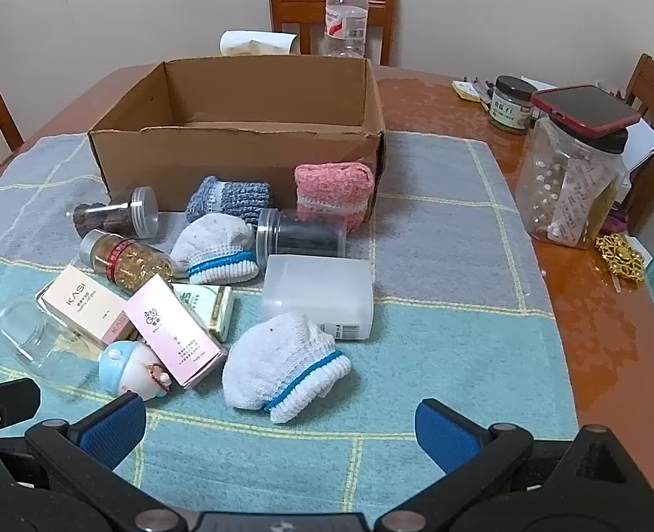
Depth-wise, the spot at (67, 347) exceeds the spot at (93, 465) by 24.5 cm.
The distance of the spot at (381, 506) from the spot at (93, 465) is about 22.4 cm.
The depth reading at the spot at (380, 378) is 30.8 cm.
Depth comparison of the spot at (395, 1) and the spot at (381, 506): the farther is the spot at (395, 1).
